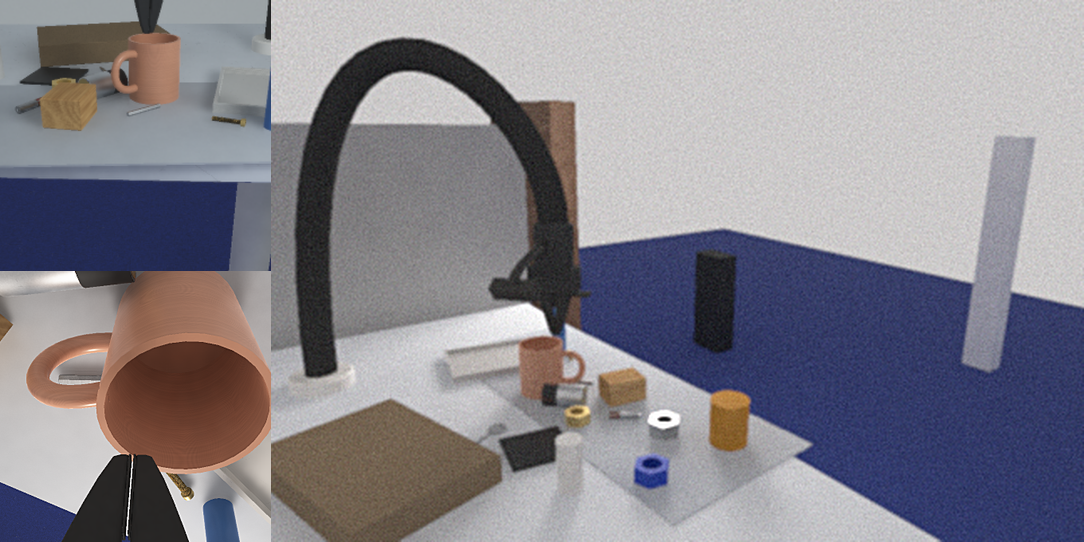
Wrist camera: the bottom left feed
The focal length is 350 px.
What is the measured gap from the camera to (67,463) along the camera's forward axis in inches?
10.54

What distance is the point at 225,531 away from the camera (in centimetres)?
26.2

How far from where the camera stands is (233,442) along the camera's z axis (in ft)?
0.484

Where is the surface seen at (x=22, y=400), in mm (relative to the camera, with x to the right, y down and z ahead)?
(-73, -4, 232)

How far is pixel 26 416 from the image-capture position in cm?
24.0

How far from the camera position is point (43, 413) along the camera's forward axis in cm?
23.8

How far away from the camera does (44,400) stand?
0.145m

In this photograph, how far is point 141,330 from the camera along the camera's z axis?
121 mm

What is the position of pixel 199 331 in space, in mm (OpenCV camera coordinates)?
(21, -24, 110)

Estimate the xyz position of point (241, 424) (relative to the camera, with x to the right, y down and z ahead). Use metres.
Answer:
(0.045, 0.008, 0.150)

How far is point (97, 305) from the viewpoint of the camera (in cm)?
18.7

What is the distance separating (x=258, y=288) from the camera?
0.576 ft
